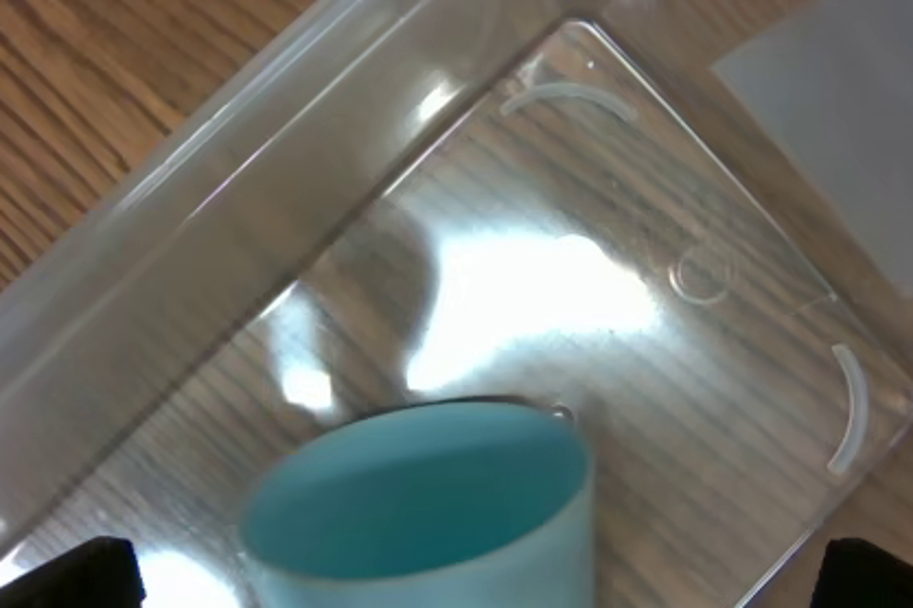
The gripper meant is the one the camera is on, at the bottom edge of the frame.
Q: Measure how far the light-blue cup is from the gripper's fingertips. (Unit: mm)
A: ~98 millimetres.
